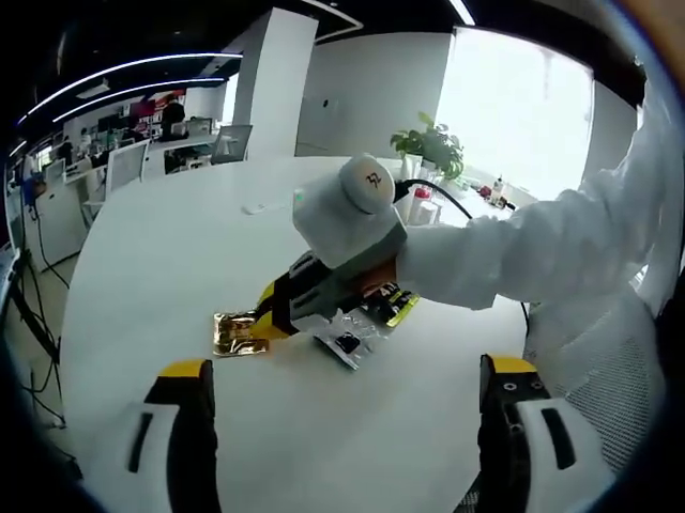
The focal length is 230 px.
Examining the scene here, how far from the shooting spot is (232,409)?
0.149m

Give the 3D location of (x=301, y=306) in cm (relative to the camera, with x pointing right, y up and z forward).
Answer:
(-3.9, -4.2, 18.7)

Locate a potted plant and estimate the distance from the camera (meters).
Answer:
[434,144], 0.909 meters

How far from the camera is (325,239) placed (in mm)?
150

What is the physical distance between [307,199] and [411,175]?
21.4 cm

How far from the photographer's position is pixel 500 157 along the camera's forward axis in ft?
5.930

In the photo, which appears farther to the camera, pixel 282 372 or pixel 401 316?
pixel 401 316

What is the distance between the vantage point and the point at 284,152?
9.074 ft

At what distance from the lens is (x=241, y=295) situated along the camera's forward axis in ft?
0.883

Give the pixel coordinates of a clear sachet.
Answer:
(345,342)

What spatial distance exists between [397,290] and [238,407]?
26.2 cm

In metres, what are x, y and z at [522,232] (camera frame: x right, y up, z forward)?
(0.132, 0.018, 0.132)

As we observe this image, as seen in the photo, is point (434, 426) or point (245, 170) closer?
point (434, 426)

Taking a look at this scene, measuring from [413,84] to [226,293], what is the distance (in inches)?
114.84

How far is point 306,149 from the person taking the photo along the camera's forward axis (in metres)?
3.361

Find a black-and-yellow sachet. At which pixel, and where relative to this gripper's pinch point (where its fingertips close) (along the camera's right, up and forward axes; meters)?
[387, 305], offset (0.058, -0.016, 0.175)

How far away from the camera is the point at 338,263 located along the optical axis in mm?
160

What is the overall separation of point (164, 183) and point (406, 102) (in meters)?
2.651

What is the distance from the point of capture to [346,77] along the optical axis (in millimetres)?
2500

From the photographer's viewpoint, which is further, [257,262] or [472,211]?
[472,211]
